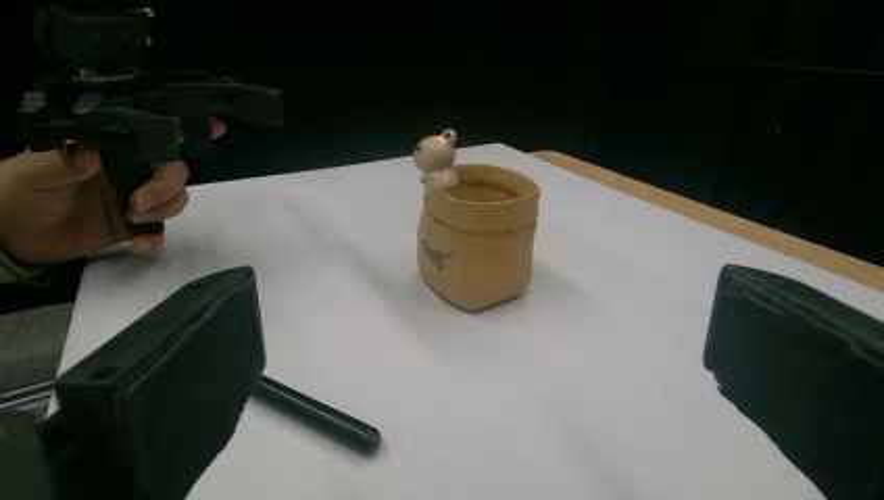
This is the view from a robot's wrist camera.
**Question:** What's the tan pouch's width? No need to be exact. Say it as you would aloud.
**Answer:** seven centimetres

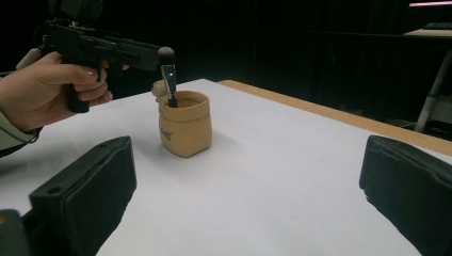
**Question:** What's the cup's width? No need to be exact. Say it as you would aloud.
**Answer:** seven centimetres

